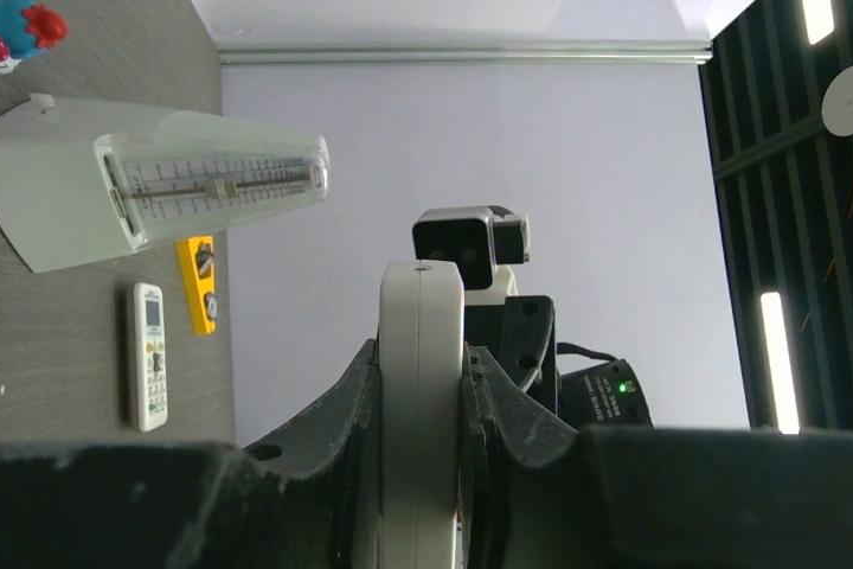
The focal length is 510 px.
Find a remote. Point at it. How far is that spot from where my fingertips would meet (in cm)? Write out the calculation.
Where the fingertips would meet: pixel (427, 349), depth ≈ 14.9 cm
Remote: pixel (147, 326), depth ≈ 45.8 cm
Ahead = object depth - fingertip depth = 45.8 - 14.9 = 30.9 cm
Right of the fingertips ≈ -25.8 cm
Down from the fingertips ≈ 1.8 cm
Distance = √(ahead² + right² + down²) = √(30.9² + (-25.8)² + 1.8²) = 40.3 cm
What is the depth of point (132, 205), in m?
0.338
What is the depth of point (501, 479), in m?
0.072
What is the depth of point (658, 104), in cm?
100.3
